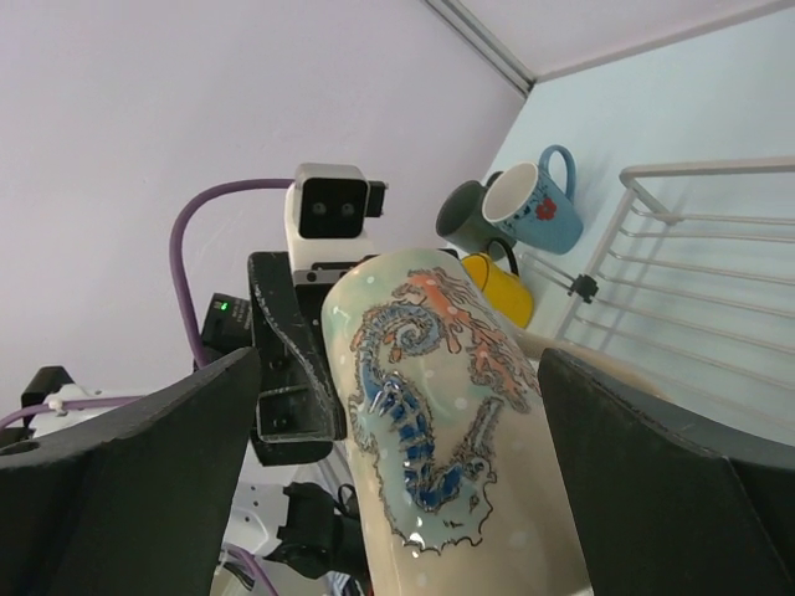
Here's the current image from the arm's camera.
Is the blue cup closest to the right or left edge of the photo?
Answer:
right
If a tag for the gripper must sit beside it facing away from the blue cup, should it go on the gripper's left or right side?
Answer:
left
